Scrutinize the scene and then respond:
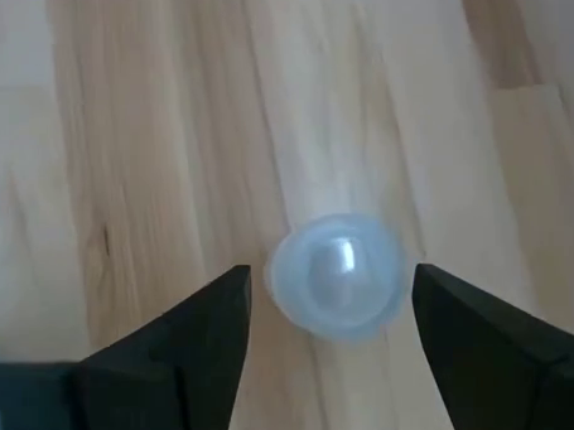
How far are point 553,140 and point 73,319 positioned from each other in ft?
0.689

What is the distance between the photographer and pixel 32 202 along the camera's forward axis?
150 mm

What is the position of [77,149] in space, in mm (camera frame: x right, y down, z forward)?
(-78, -24, 154)

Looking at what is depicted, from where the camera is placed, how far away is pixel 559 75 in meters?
0.186

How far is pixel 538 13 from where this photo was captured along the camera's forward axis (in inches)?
7.43

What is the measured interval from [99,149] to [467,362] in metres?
0.140

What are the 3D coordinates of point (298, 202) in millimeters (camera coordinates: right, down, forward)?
(5, -5, 162)

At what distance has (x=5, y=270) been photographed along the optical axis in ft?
0.477

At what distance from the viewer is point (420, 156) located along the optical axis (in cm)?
17.2

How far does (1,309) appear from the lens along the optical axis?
0.472 feet

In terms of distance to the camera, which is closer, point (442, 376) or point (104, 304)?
point (442, 376)

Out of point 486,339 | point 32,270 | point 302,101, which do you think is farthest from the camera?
point 302,101

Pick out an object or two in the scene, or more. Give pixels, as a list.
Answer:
- small pale-blue bottle (337, 276)

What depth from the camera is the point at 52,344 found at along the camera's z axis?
0.474 feet

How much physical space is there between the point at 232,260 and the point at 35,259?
0.228 ft

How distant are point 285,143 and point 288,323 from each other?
0.070m

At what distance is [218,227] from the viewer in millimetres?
157

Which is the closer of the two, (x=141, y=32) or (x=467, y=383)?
(x=467, y=383)
